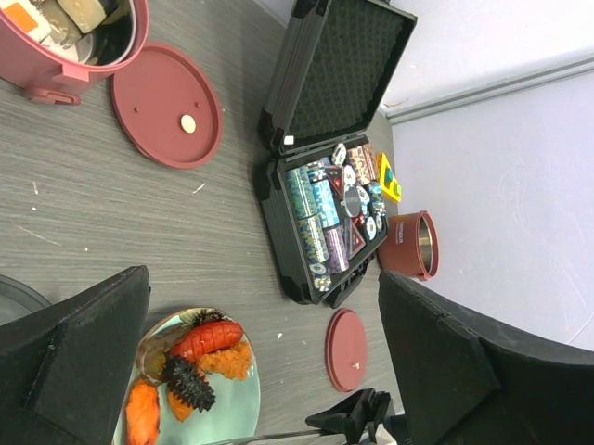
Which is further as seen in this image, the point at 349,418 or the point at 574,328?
the point at 574,328

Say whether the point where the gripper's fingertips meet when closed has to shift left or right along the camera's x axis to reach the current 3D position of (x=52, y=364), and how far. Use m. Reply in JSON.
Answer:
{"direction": "left", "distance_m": 0.038}

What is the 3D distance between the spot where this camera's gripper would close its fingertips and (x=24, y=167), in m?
0.276

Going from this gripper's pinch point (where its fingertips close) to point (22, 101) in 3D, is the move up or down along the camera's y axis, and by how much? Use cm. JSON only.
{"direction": "up", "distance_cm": 12.1}

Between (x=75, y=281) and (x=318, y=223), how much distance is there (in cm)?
32.9

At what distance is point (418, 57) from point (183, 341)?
748 millimetres

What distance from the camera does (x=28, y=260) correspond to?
0.308 metres

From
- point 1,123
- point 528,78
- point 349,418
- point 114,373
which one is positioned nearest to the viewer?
point 114,373

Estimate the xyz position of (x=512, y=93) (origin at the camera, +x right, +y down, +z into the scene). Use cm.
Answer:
(50.1, -30.2, 96.8)

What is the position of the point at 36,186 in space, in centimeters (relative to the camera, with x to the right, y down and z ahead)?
(-21.9, -3.0, 32.0)

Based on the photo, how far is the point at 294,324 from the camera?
60.6 cm

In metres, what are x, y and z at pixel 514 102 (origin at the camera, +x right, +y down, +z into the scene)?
(0.502, -0.279, 0.963)

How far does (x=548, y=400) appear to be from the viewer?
0.062 meters

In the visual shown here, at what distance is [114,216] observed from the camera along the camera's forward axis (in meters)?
0.378

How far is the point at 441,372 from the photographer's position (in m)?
0.097

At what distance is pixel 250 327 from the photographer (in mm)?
520

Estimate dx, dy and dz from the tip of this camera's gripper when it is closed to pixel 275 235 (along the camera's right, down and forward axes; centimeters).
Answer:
(-1.9, -0.1, 41.4)

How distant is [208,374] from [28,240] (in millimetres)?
241

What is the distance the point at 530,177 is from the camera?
36.16 inches

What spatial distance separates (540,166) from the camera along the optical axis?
35.85 inches

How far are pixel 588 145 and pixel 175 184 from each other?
864 millimetres

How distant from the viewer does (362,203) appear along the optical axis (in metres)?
0.727

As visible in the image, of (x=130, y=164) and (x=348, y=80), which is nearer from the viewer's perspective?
(x=130, y=164)

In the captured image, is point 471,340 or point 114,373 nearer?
point 471,340

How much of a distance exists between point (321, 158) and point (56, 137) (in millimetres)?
383

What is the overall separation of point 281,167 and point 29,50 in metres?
0.320

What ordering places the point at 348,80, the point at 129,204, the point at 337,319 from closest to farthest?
the point at 129,204
the point at 348,80
the point at 337,319
